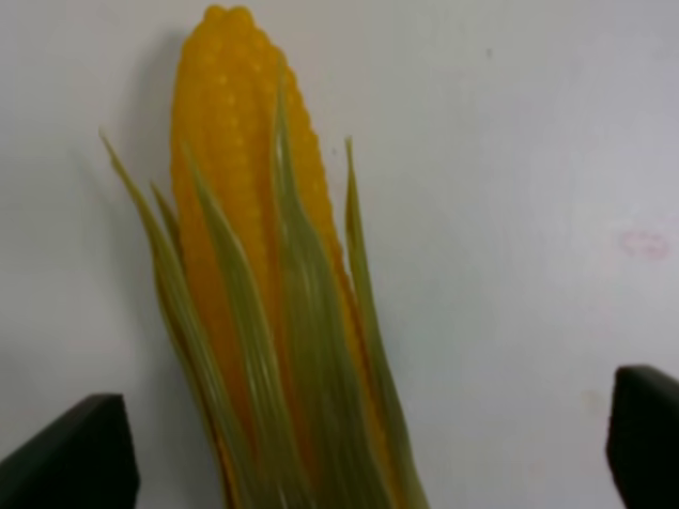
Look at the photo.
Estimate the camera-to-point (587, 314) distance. It's about 201 millimetres away.
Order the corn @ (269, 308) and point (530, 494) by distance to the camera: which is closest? The corn @ (269, 308) is in front.
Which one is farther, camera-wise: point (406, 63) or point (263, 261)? Point (406, 63) is the more distant one.
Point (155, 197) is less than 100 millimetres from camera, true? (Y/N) N.
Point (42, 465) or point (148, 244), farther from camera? I'd go with point (148, 244).
